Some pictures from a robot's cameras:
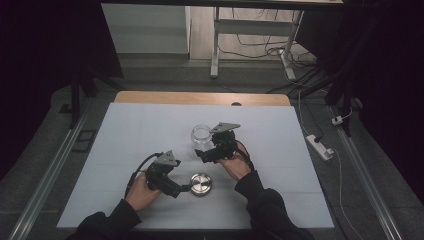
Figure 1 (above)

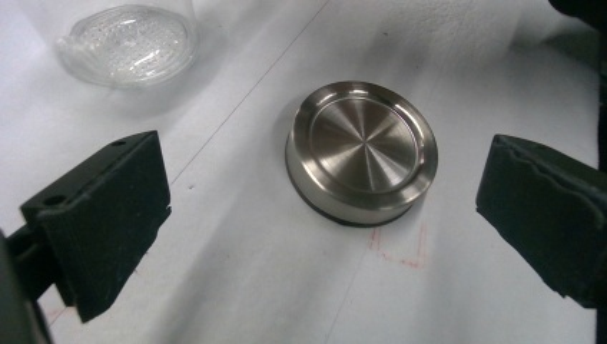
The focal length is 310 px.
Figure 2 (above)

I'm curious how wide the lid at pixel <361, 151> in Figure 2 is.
approximately 7 cm
